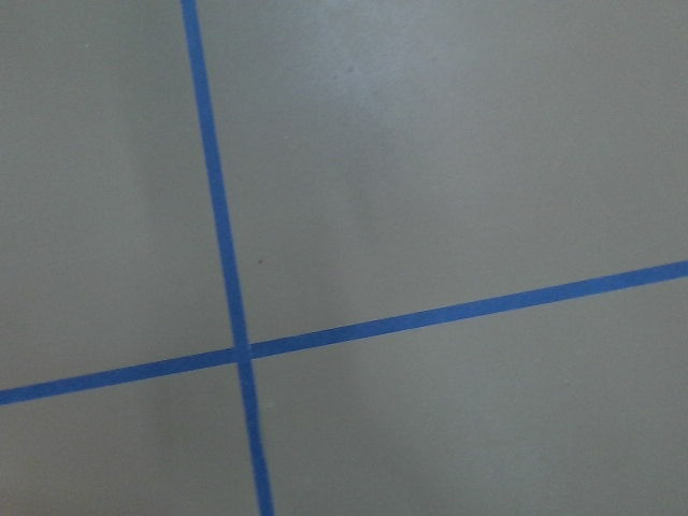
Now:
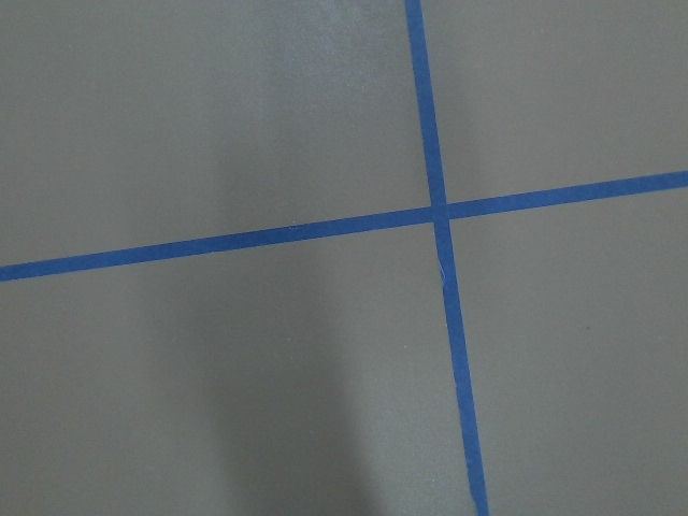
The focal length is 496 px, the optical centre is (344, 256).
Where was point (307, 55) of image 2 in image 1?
out of view
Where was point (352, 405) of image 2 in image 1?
out of view
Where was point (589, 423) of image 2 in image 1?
out of view
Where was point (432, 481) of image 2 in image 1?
out of view
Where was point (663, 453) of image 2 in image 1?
out of view
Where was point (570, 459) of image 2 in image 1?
out of view
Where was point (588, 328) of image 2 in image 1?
out of view
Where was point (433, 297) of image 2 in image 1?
out of view
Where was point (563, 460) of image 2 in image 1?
out of view
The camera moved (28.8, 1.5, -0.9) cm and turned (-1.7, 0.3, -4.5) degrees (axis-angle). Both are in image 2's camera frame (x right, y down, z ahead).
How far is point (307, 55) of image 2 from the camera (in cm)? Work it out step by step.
Match in image 1: out of view, so can't triangulate
Depth by eye ≈ 31.6 cm
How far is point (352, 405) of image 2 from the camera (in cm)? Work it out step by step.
Match in image 1: out of view, so can't triangulate
Depth by eye ≈ 31.9 cm
